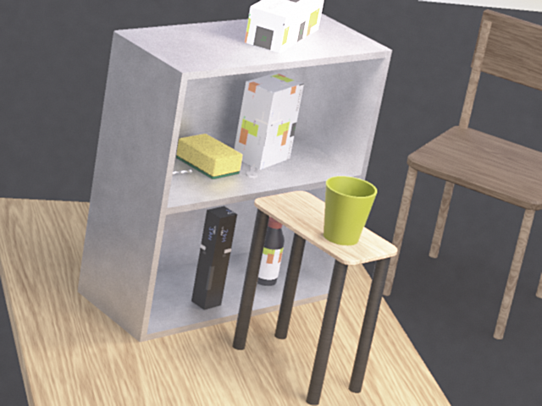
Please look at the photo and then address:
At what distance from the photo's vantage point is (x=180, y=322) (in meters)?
3.163

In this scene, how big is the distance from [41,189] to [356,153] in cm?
240.8

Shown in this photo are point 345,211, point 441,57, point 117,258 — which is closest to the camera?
point 345,211

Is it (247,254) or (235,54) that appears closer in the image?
(235,54)

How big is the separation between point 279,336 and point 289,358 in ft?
0.237

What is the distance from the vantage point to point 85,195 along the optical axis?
552.9 cm

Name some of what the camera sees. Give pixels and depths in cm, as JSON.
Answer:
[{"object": "box", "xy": [268, 120], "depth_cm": 318.9}]

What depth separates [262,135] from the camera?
320.5 cm

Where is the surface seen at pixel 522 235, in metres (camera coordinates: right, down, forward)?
(0.738, 0.096, 4.953)

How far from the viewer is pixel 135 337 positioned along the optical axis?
3.106 metres

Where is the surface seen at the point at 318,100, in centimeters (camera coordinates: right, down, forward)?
(9.5, -20.4, 335.8)

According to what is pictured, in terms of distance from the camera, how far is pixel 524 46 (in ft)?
17.073

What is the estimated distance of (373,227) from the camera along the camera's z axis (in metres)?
5.696

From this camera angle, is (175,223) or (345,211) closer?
(345,211)

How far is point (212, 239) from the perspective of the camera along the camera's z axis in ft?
10.411

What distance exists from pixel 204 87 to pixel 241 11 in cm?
447.6

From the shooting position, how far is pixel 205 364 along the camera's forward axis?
306.4cm

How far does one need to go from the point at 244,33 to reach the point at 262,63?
160mm
